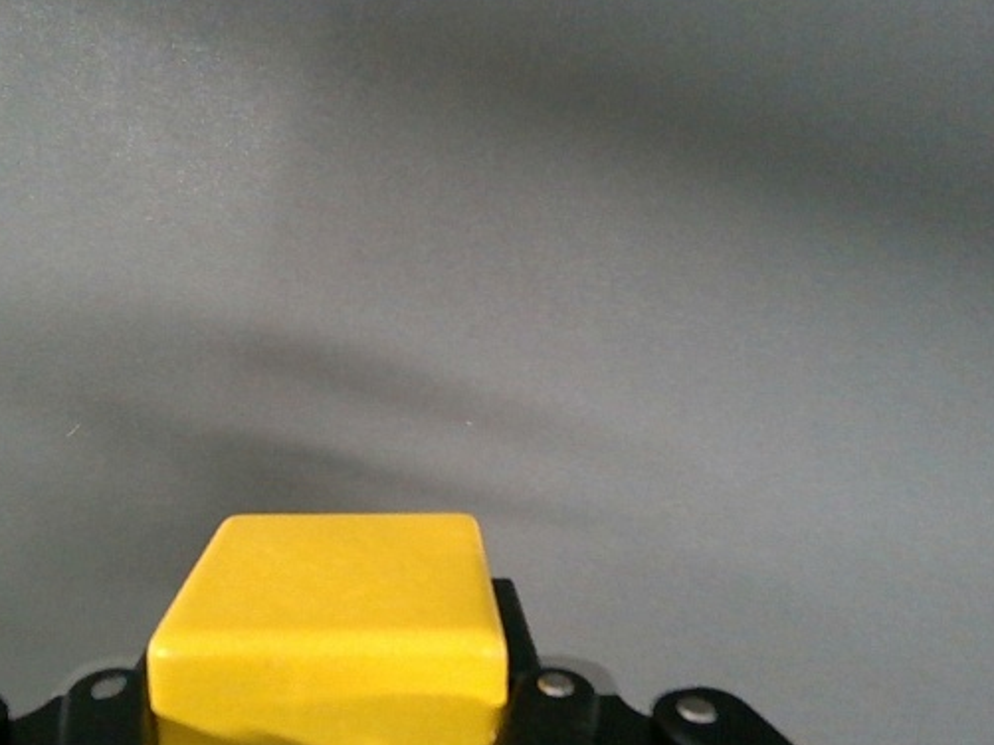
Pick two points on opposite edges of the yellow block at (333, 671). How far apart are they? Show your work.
Actual size ≈ 5.0 cm
Edges: (149, 671), (505, 671)
Size in the image = 505 - 149 = 356 px
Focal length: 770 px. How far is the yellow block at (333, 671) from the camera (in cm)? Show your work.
Depth = focal length × actual size / size in the image = 770 × 5.0 / 356 = 10.8 cm
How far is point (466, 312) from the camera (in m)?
0.26
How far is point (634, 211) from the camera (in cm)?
25.4
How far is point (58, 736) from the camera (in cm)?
10.5
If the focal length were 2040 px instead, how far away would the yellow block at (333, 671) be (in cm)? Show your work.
Depth = focal length × actual size / size in the image = 2040 × 5.0 / 356 = 28.7 cm
